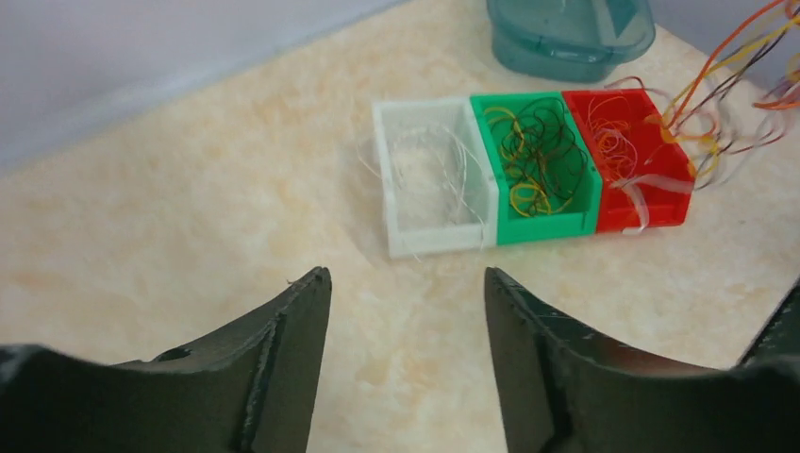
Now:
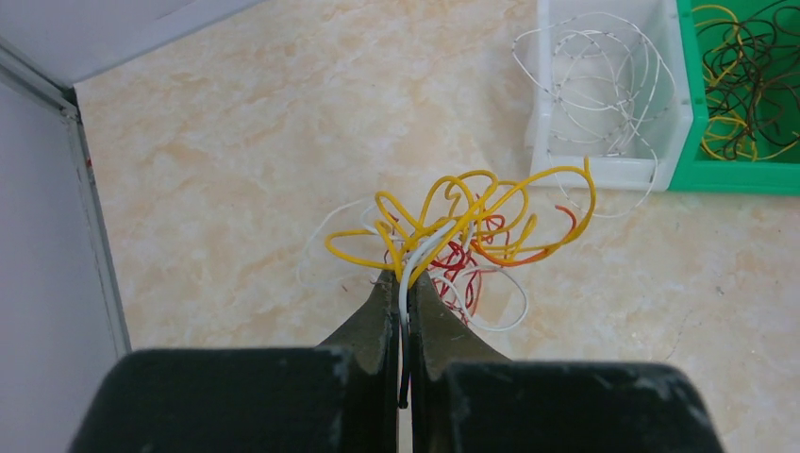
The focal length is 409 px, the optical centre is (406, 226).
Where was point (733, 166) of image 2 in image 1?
[536, 220]
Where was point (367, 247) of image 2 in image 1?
hidden
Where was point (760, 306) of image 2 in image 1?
hidden
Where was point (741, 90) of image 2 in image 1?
[531, 163]
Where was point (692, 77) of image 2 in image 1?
[492, 160]
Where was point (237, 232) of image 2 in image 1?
[108, 352]
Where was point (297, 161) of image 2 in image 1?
[171, 269]
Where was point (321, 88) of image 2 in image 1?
[189, 196]
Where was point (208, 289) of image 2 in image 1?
hidden
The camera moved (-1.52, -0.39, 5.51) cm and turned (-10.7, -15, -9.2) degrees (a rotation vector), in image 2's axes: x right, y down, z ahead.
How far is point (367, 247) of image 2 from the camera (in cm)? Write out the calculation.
In image 1: hidden, so can't triangulate
Depth by eye ≈ 39.6 cm
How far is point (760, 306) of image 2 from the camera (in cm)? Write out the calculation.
In image 1: hidden, so can't triangulate
Depth by eye ≈ 34.6 cm
